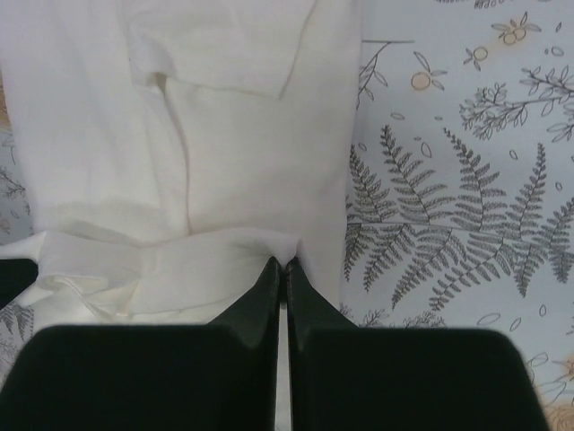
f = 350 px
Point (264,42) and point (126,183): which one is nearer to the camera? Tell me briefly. That would be point (264,42).
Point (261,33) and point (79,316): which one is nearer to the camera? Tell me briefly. That would be point (261,33).
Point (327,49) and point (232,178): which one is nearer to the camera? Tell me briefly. That would be point (327,49).
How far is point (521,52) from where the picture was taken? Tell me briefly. It's about 157 mm away.
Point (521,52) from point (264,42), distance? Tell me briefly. It's about 119 mm.
